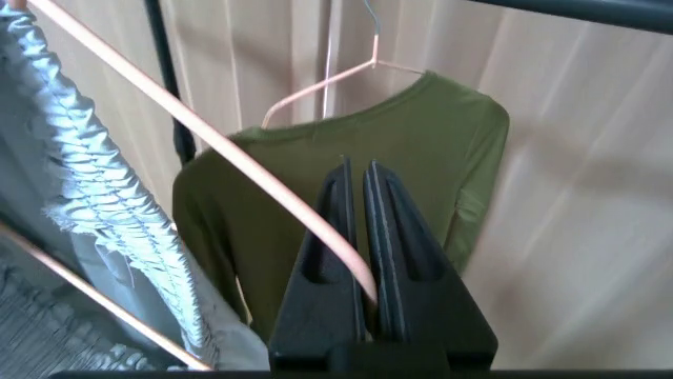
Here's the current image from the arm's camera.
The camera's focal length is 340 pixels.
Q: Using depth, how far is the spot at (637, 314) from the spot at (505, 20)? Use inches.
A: 24.8
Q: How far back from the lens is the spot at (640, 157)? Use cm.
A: 46.9
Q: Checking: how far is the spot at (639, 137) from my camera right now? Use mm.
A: 453
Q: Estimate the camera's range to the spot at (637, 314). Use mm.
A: 654
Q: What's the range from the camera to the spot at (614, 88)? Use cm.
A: 42.8
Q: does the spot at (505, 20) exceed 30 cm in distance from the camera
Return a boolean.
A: True
